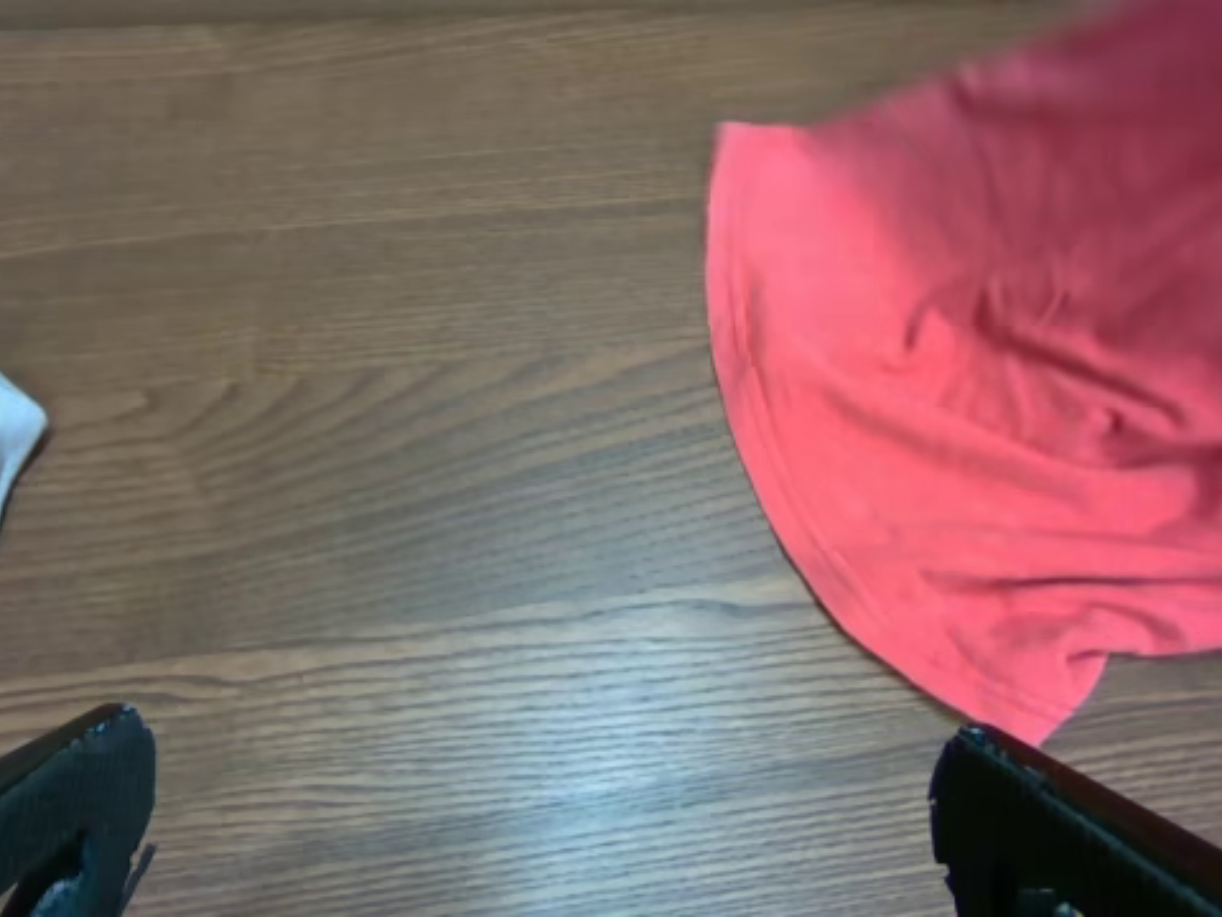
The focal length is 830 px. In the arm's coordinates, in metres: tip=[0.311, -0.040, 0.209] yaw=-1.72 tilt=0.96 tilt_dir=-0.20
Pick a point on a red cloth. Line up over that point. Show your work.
Red cloth: pixel (1037, 258)
Going straight down, the gripper lands at: (496, 861)
Offset right in the picture ≈ 0.261 m
Offset up in the picture ≈ 0.276 m
Picture right, in the arm's axes = (cos(yaw), sin(yaw)) = (cos(-1.72), sin(-1.72)) = (-0.149, -0.989)
Picture up, in the arm's axes = (-sin(yaw), cos(yaw)) = (0.989, -0.149)
Move = offset right × picture right + offset up × picture up = 0.261 × (-0.149, -0.989) + 0.276 × (0.989, -0.149) = (0.234, -0.299) m
New position = tip + move = (0.311, -0.040) + (0.234, -0.299) = (0.545, -0.339) m
Distance to move = √(0.234² + (-0.299)²) = 0.380 m
Lined up already (within 0.02 m)? 0.380 ≥ 0.02, so no
